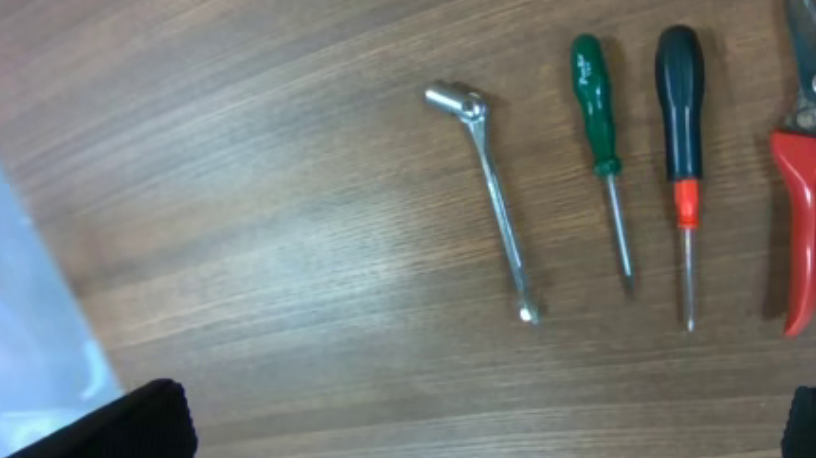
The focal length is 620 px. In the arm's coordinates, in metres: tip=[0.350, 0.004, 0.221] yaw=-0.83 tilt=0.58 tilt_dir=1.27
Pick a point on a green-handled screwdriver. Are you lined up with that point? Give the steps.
Green-handled screwdriver: at (593, 86)
Where the gripper would land: (633, 286)
Offset right in the picture ~ -0.018 m
Offset up in the picture ~ 0.102 m
Picture right, in the arm's axes = (cos(yaw), sin(yaw)) = (cos(-0.83), sin(-0.83)) = (0.675, -0.738)
Picture up, in the arm's axes = (-sin(yaw), cos(yaw)) = (0.738, 0.675)
Move = offset right * picture right + offset up * picture up = -0.018 * (0.675, -0.738) + 0.102 * (0.738, 0.675) = (0.063, 0.082) m
Goal = tip + move = (0.350, 0.004) + (0.063, 0.082) = (0.413, 0.086) m
Length of the move = sqrt(0.063**2 + 0.082**2) = 0.103 m
Lined up (within 0.02 m)? 0.103 >= 0.02, so no
